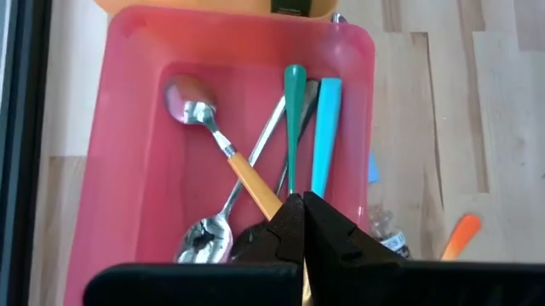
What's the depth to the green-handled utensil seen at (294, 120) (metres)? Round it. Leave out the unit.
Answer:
0.24
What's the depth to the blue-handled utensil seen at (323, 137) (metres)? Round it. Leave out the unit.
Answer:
0.24
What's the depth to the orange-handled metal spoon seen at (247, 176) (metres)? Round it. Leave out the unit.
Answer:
0.23
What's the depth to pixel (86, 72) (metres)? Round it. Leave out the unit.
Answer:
0.26
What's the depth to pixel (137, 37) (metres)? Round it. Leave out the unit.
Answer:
0.21
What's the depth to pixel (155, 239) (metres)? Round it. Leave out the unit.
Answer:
0.24
